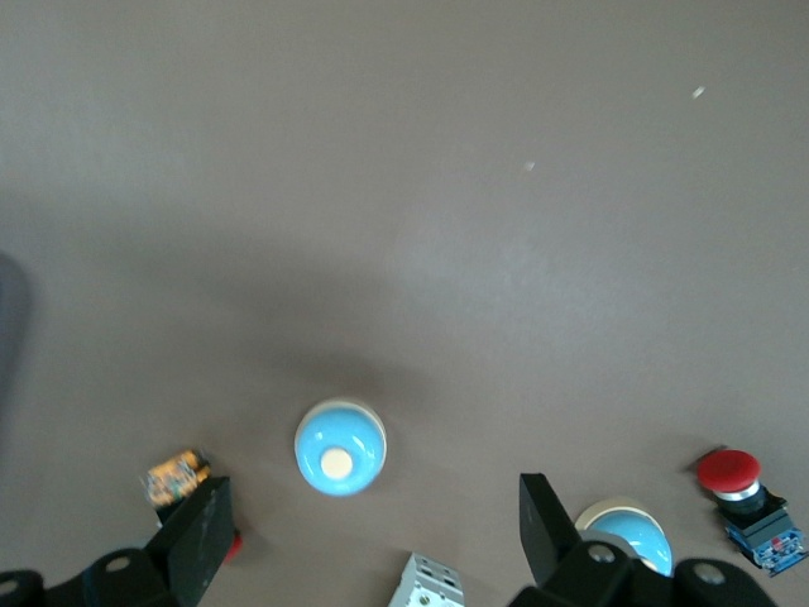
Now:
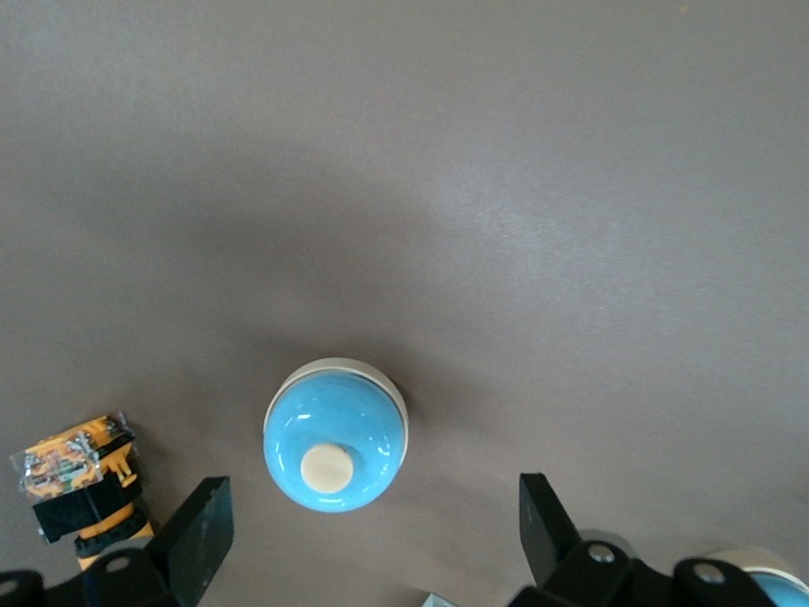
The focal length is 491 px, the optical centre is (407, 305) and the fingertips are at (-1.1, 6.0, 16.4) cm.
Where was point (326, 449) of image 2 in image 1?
[335, 452]
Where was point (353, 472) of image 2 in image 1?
[353, 464]
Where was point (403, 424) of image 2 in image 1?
[381, 434]
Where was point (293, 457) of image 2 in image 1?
[316, 459]
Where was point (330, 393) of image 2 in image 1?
[334, 420]
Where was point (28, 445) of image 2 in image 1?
[149, 468]
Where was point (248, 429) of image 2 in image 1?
[285, 449]
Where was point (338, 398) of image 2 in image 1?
[339, 422]
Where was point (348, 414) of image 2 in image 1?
[346, 431]
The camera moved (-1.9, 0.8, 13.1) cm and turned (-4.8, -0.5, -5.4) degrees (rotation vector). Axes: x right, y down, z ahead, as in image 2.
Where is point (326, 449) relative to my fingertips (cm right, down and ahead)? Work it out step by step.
In image 1: (335, 452)
Lens distortion: small
Corrected for the turn = (335, 452) rotated by (4.8, 0.5, 5.4) degrees = (329, 401)
Parallax in y = 401 − 449 = -48 px
Pixels from centre = 401 − 305 = 96 px
Depth = (focal length × move down − pixels from centre × move ahead) ÷ parallax = (491 × 0.8 − 96 × 13.1) ÷ (-48) = (392.8 − 1257.6) ÷ (-48) = -864.8 ÷ (-48) = 18.0 cm
Right of the camera = (x − centre x) × depth ÷ focal length = (326 − 407) × 18.0 ÷ 491 = -3.0 cm
Down from the camera = (y − centre y) × depth ÷ focal length = (449 − 305) × 18.0 ÷ 491 = 5.3 cm
From the fingertips = (right, down, depth) − fingertips = (-3.0, 5.3, 18.0) − (-1.1, 6.0, 16.4) = (-1.9, -0.7, 1.6) cm
Between the fingers? no
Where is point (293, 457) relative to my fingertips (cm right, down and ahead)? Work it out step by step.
In image 1: (316, 459)
Lens distortion: small
Corrected for the turn = (316, 459) rotated by (4.8, 0.5, 5.4) degrees = (310, 406)
Parallax in y = 406 − 457 = -51 px
Pixels from centre = 406 − 305 = 101 px
Depth = (focal length × move down − pixels from centre × move ahead) ÷ parallax = (491 × 0.8 − 101 × 13.1) ÷ (-51) = (392.8 − 1323.1) ÷ (-51) = -930.3 ÷ (-51) = 18.2 cm
Right of the camera = (x − centre x) × depth ÷ focal length = (293 − 407) × 18.2 ÷ 491 = -4.2 cm
Down from the camera = (y − centre y) × depth ÷ focal length = (457 − 305) × 18.2 ÷ 491 = 5.6 cm
From the fingertips = (right, down, depth) − fingertips = (-4.2, 5.6, 18.2) − (-1.1, 6.0, 16.4) = (-3.1, -0.4, 1.8) cm
Between the fingers? no
